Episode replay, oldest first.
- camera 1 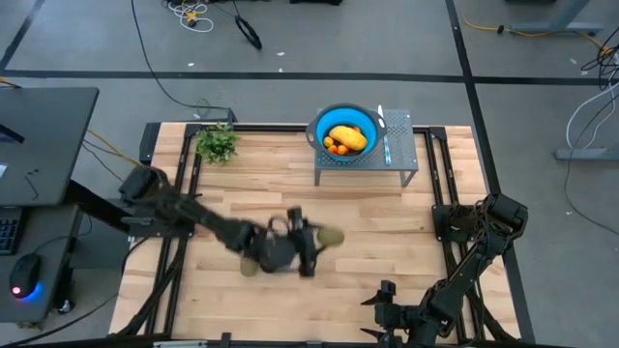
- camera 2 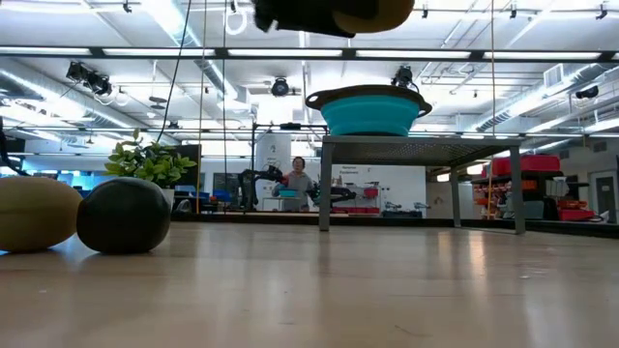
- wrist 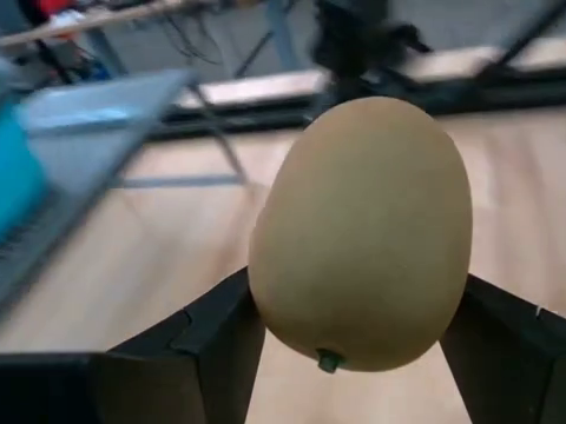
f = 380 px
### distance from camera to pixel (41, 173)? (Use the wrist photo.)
11.7 inches

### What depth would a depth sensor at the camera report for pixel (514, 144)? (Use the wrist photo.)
15.9 inches

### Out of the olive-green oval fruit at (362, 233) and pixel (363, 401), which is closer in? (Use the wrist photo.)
the olive-green oval fruit at (362, 233)

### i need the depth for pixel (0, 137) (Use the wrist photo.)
10.0 inches

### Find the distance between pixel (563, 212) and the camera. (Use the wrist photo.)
12.8 inches

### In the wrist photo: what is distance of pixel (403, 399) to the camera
10.3 inches

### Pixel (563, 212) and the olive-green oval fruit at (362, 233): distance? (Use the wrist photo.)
13.7 inches

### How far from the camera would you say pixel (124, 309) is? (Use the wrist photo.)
16.2 inches

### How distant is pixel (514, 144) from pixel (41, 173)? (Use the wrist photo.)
17.8 inches

